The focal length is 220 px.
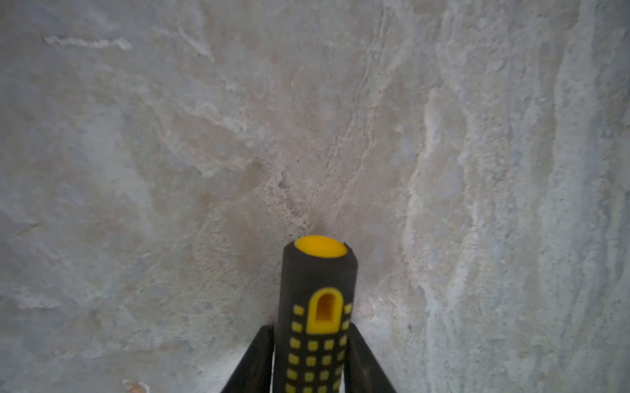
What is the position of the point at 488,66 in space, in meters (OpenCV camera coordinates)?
(0.080, -0.059, 0.095)

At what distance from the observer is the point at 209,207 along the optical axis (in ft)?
0.29

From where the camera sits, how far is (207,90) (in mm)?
84

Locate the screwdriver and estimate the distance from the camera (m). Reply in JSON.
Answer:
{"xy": [317, 282], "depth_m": 0.067}

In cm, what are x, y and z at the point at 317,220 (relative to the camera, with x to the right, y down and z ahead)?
(0.6, 0.4, 9.5)

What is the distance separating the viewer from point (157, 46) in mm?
80

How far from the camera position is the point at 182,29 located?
80 millimetres

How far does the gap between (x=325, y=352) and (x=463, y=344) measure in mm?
86

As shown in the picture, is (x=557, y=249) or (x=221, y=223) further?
(x=557, y=249)

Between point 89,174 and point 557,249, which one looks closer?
point 89,174

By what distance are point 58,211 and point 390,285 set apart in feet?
0.45

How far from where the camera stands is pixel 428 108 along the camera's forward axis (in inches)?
3.72

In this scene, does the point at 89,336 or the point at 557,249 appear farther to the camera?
the point at 557,249

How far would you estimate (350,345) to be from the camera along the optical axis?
0.08 m

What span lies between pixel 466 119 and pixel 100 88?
0.15 meters

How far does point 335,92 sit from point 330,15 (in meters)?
0.03

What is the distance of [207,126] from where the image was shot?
0.09 meters

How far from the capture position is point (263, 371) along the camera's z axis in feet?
0.23
